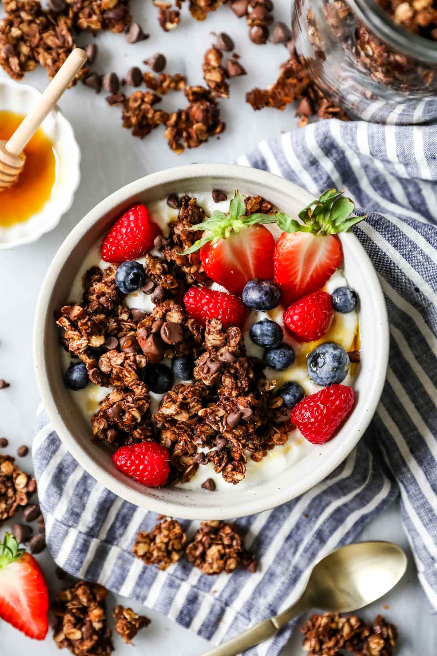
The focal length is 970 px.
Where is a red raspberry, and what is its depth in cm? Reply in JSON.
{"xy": [323, 413], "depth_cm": 40.5}
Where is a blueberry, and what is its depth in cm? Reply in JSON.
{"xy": [327, 364], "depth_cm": 40.8}
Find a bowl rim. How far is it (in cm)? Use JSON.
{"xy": [95, 465], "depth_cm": 41.8}
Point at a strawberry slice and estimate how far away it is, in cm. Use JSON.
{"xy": [240, 258], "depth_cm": 41.1}
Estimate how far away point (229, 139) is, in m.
0.50
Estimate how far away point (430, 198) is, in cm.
48.1
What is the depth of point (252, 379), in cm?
41.0
